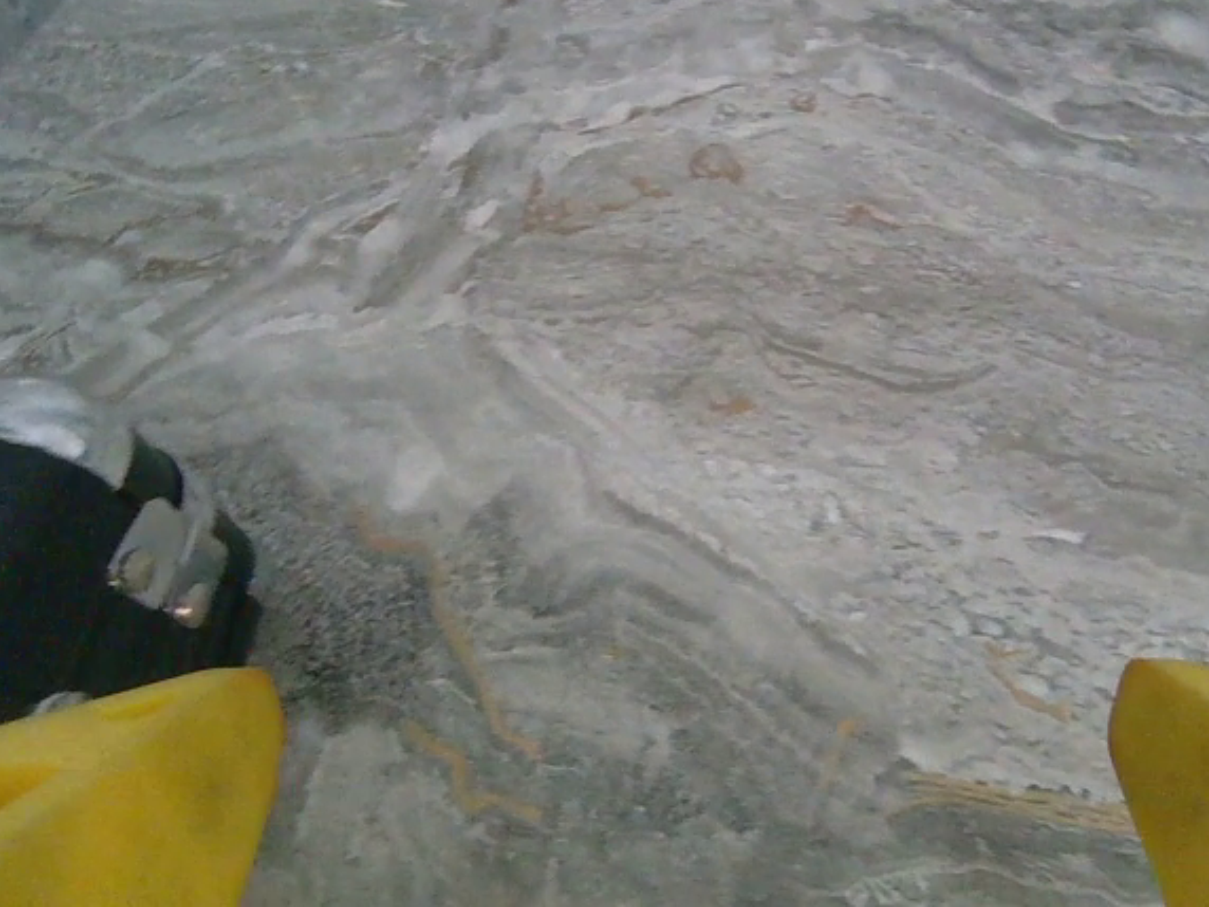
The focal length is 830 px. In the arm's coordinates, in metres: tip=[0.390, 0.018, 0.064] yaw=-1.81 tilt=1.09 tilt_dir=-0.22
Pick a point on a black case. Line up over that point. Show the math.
Black case: pixel (68, 633)
Where the gripper would land: (706, 802)
Gap right in the picture ≈ -0.077 m
Gap up in the picture ≈ 0.011 m
Picture right, in the arm's axes = (cos(yaw), sin(yaw)) = (cos(-1.81), sin(-1.81)) = (-0.237, -0.972)
Picture up, in the arm's axes = (-sin(yaw), cos(yaw)) = (0.972, -0.237)
Move = gap right × picture right + gap up × picture up = -0.077 × (-0.237, -0.972) + 0.011 × (0.972, -0.237) = (0.029, 0.072) m
New position = tip + move = (0.390, 0.018) + (0.029, 0.072) = (0.419, 0.090) m
Distance to move = √(0.029² + 0.072²) = 0.078 m
Lined up to begin with (within 0.02 m)? 0.078 ≥ 0.02, so no
